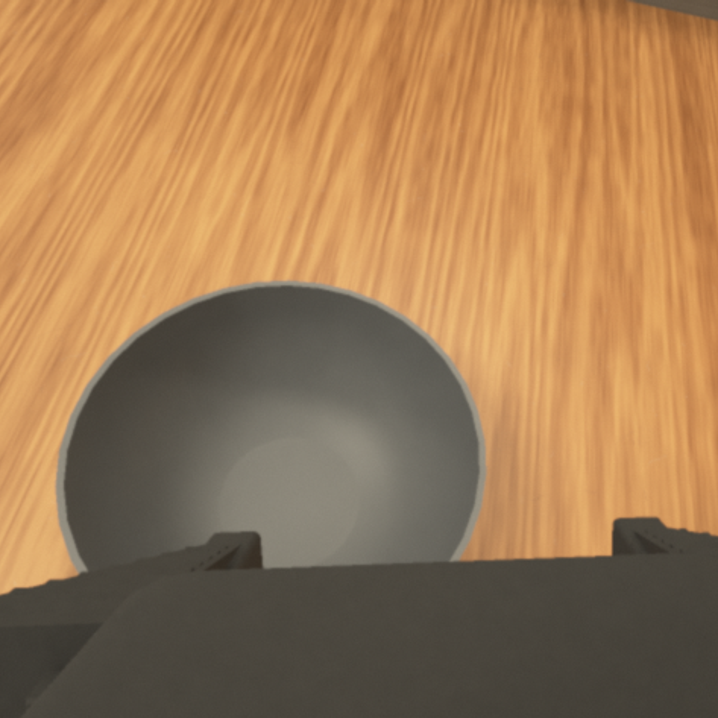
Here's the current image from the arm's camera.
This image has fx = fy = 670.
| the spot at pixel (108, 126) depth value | 0.45 metres |
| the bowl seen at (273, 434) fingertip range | 0.24 metres |
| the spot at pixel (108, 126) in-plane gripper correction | left 0.22 metres, up 0.15 metres |
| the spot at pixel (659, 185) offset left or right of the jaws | right 0.17 metres |
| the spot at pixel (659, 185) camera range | 0.51 metres |
